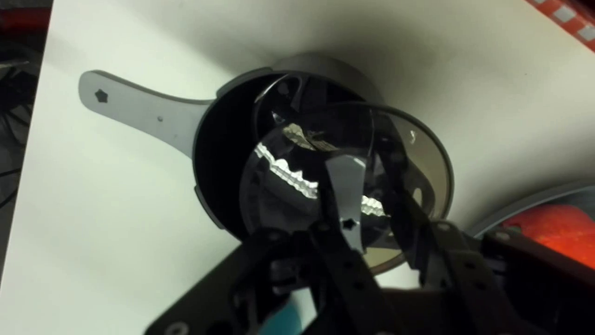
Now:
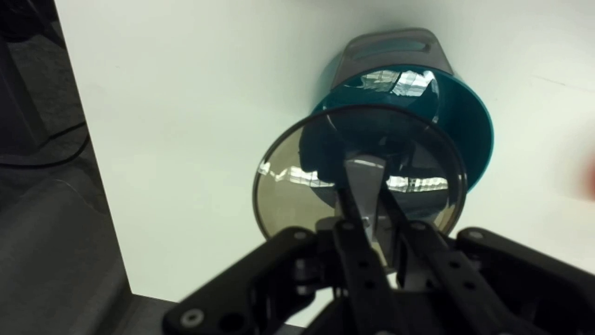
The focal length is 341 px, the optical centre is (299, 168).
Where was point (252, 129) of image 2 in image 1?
[144, 284]
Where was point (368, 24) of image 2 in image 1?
hidden
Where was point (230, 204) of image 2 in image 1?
[105, 323]
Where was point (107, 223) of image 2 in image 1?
[0, 221]
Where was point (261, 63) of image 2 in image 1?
[166, 251]
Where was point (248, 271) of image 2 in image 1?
on the gripper
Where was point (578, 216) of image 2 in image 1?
out of view
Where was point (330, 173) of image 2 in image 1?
moved
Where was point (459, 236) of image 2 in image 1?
on the gripper
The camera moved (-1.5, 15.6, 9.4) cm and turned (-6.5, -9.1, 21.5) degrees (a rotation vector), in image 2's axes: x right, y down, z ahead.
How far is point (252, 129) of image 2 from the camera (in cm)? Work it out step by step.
Match in image 1: (144, 284)
Lens distortion: small
Corrected for the turn = (144, 284) rotated by (6.5, 9.1, -21.5) degrees = (250, 273)
Shift in y = 273 − 129 = 144 px
Pixels from centre = 273 − 168 = 105 px
Depth = (focal length × move down − pixels from centre × move ahead) ÷ shift = (341 × 15.6 − 105 × 9.4) ÷ 144 = (5319.6 − 987) ÷ 144 = 4332.6 ÷ 144 = 30.1 cm
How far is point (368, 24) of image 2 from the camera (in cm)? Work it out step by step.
Match in image 1: hidden, so can't triangulate
Estimated depth ≈ 23.9 cm
